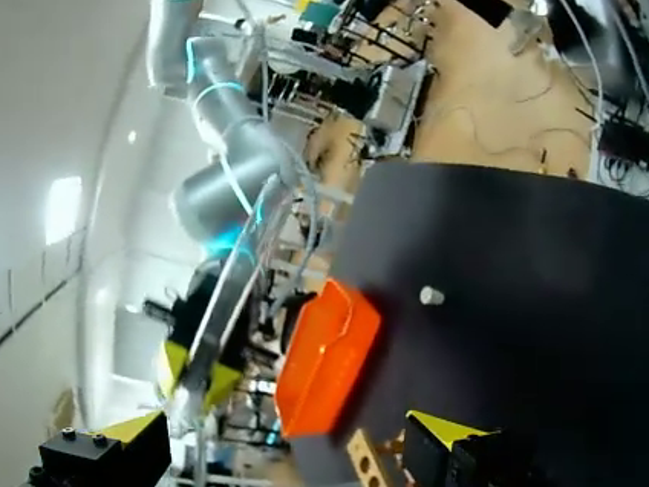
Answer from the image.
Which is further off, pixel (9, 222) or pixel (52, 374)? Between pixel (9, 222) and pixel (52, 374), the greater distance from the camera belongs to pixel (52, 374).
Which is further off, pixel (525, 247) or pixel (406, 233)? Between pixel (525, 247) and pixel (406, 233), the greater distance from the camera belongs to pixel (406, 233).
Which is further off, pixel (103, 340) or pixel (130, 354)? Between pixel (103, 340) and pixel (130, 354), the greater distance from the camera belongs to pixel (130, 354).
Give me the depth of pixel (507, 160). The camera is separated from pixel (507, 160) by 1.29 m.
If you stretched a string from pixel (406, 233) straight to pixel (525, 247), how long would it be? The segment joining pixel (406, 233) and pixel (525, 247) has a length of 0.25 m.
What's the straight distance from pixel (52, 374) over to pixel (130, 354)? The real-world distance between pixel (52, 374) and pixel (130, 354) is approximately 2.75 m.
